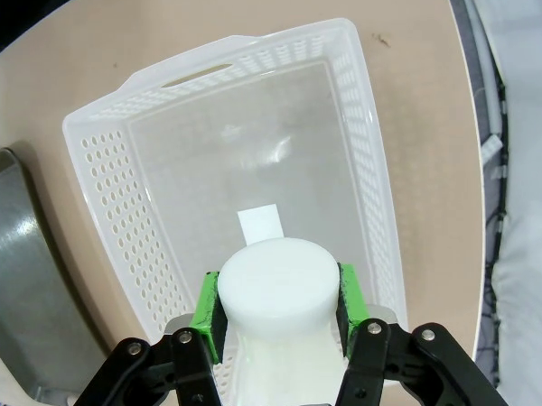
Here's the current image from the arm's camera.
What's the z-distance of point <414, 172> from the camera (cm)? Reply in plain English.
In this image, the depth of point <414, 172> is roughly 26.9 centimetres.
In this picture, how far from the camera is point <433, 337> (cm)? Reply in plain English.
In camera coordinates, point <433, 337> has a depth of 8.9 centimetres.
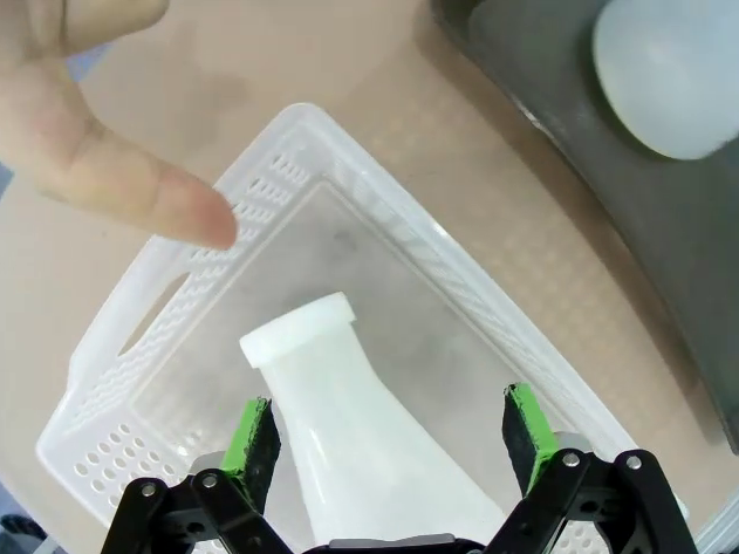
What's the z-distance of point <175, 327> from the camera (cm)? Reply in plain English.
In this image, the depth of point <175, 327> is roughly 20.7 centimetres.
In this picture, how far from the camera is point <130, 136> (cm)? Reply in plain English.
In camera coordinates, point <130, 136> has a depth of 20.4 centimetres.
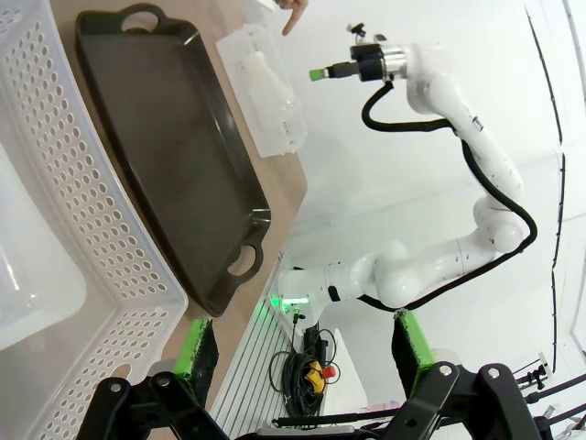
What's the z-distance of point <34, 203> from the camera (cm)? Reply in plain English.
In this image, the depth of point <34, 203> is roughly 21.3 centimetres.
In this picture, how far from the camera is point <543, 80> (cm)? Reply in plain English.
In camera coordinates, point <543, 80> has a depth of 102.0 centimetres.
